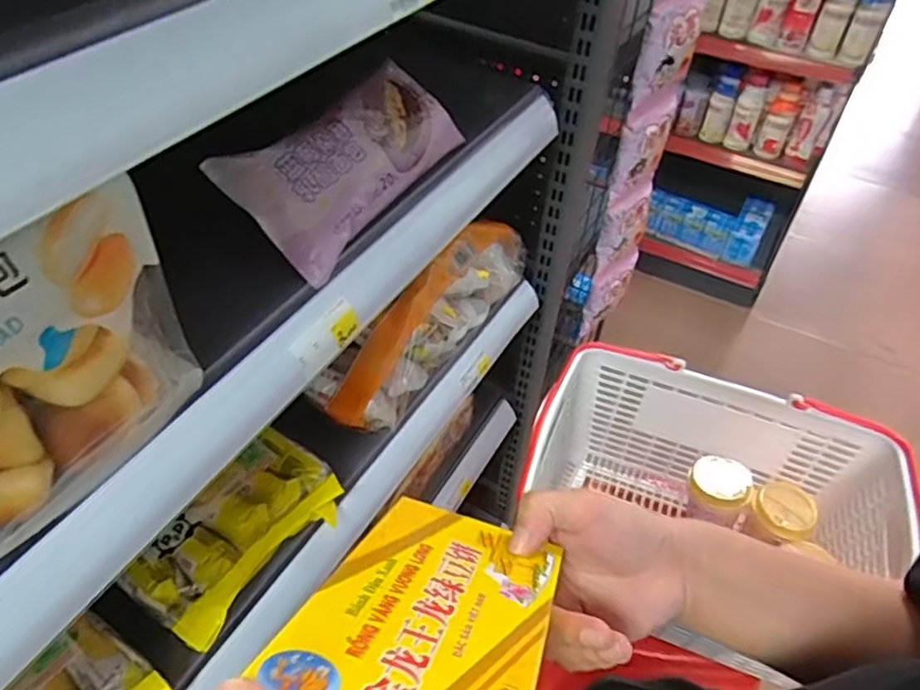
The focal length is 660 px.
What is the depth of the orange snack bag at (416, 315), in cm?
70.9
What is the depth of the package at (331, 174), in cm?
49.5
